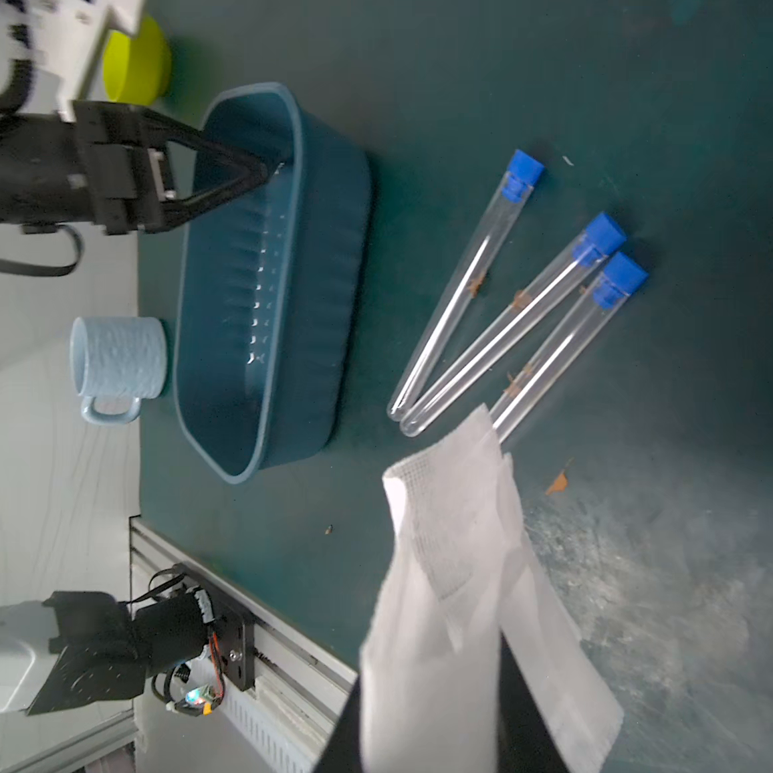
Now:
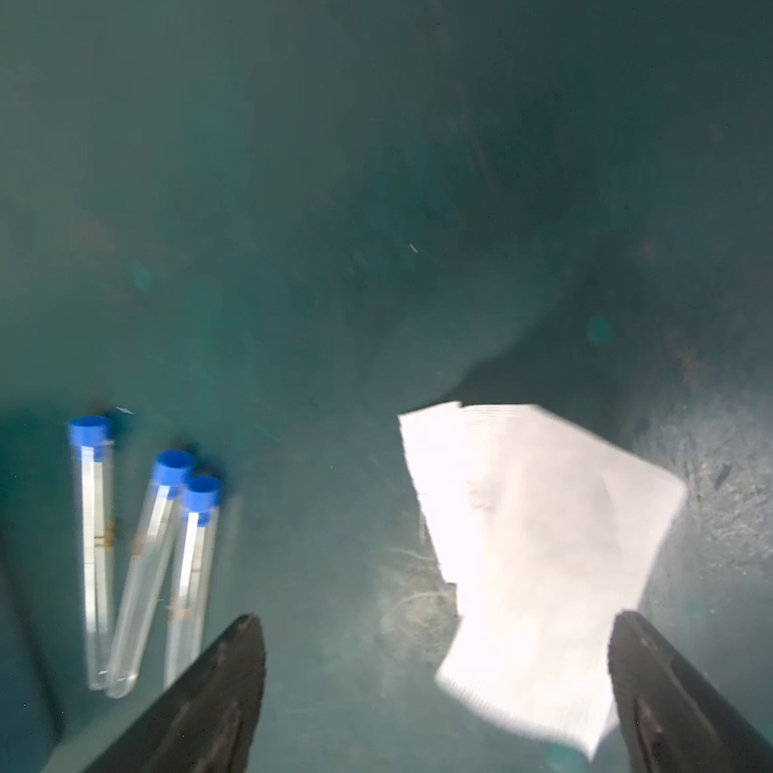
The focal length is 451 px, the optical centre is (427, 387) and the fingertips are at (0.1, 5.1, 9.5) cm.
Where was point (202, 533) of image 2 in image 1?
[599, 316]
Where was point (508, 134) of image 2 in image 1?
out of view
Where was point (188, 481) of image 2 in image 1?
[622, 251]
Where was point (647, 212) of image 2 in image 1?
out of view
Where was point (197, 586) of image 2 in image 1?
[550, 370]
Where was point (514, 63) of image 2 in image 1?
out of view
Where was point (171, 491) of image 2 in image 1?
[592, 255]
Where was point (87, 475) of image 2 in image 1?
[499, 212]
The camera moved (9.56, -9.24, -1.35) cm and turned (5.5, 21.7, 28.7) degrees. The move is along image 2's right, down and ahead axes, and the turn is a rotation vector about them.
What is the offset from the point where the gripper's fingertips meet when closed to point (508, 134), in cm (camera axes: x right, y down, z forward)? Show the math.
Match in image 1: out of view, so can't triangulate
Estimated depth ~ 16.2 cm
Right of the camera ~ 2.9 cm
Down from the camera ~ -8.5 cm
Offset = (right, down, depth) - fingertips = (2.9, -8.5, 16.2) - (0.1, 5.1, 9.5) = (2.8, -13.6, 6.7) cm
Is that point where the fingertips would close? no
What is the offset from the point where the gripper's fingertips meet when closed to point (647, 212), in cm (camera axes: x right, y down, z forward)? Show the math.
Match in image 1: out of view, so can't triangulate
Estimated depth ~ 15.2 cm
Right of the camera ~ 7.4 cm
Down from the camera ~ -5.5 cm
Offset = (right, down, depth) - fingertips = (7.4, -5.5, 15.2) - (0.1, 5.1, 9.5) = (7.3, -10.6, 5.7) cm
Is that point where the fingertips would close? no
